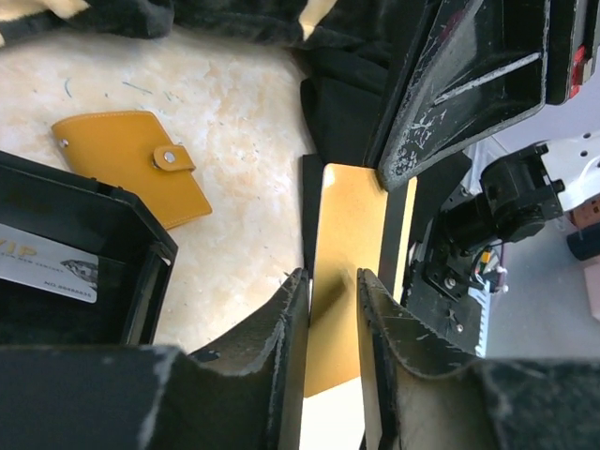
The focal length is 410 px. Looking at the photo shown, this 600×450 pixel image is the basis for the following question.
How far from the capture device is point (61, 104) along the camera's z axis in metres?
0.328

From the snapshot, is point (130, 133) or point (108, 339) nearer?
point (108, 339)

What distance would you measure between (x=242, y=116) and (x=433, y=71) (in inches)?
12.24

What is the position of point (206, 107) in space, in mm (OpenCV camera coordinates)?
(-91, -116, 405)

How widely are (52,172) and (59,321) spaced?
9.8cm

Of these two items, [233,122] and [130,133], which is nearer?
[130,133]

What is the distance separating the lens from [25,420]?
32mm

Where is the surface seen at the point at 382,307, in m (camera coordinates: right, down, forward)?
(0.021, 0.021, 0.103)

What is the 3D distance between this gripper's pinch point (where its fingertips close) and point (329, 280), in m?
0.004

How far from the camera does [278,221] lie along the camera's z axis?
15.44 inches

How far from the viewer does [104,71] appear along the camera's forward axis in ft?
1.185

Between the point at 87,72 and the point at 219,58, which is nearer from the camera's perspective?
the point at 87,72

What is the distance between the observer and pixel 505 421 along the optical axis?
2.9 cm

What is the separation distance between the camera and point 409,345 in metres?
0.079

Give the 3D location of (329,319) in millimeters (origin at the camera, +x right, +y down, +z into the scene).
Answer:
(11, 34, 145)

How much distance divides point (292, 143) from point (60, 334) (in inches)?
11.13

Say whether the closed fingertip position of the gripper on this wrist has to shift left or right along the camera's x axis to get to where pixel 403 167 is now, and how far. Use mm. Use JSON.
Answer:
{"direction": "right", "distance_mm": 27}

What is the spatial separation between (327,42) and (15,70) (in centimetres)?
30.8

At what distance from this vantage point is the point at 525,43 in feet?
0.491

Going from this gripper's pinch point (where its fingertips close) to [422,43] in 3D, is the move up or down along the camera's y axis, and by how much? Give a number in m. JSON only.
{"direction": "up", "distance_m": 0.085}

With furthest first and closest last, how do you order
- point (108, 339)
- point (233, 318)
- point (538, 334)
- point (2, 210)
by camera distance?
point (538, 334) → point (233, 318) → point (108, 339) → point (2, 210)

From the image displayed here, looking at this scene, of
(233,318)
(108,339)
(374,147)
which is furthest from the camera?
(233,318)

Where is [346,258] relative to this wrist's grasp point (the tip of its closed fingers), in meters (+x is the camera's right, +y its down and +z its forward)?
(0.005, -0.007, 0.000)

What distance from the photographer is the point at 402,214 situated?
0.539 ft

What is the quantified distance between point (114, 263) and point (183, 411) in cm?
28.3

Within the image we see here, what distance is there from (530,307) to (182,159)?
0.511 meters

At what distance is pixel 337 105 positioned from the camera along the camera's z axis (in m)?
0.451
